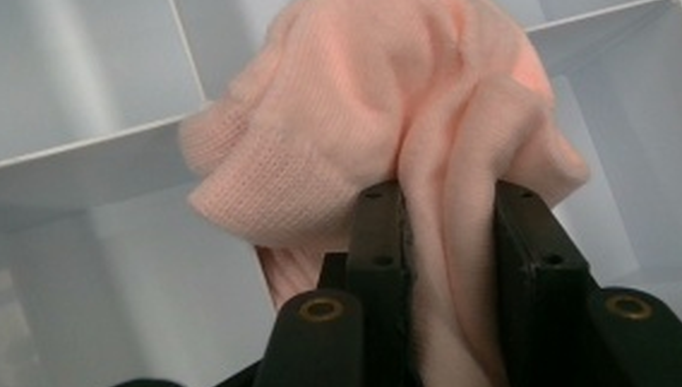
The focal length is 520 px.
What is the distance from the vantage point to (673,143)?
5.40 inches

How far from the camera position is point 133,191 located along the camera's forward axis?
0.14 metres

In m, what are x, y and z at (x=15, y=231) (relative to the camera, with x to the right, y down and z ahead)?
(-0.082, 0.010, 0.143)

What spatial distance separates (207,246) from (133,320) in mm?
26

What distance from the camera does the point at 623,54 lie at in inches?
5.69

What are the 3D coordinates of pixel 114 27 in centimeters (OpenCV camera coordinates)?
(-6.4, -4.7, 15.6)

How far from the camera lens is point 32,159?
9.8 centimetres

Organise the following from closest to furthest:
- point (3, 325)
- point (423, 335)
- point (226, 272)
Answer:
1. point (423, 335)
2. point (3, 325)
3. point (226, 272)

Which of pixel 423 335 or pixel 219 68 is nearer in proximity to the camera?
pixel 423 335

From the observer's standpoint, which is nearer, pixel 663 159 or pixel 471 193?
pixel 471 193

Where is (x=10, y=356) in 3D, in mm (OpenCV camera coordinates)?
(-73, 36, 125)

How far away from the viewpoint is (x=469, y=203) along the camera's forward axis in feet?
0.28

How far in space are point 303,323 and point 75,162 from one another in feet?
0.22

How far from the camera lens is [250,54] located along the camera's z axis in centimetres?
15.9

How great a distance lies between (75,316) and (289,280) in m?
0.08

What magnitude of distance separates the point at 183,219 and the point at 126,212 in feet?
0.05

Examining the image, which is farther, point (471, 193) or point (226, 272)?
point (226, 272)

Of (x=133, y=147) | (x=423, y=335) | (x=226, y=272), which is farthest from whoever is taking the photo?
(x=226, y=272)

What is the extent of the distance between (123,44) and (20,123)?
34 mm

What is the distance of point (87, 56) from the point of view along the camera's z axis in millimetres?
153

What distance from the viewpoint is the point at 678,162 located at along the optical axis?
5.42 inches

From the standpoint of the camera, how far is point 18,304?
136 millimetres

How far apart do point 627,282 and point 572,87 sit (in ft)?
0.22
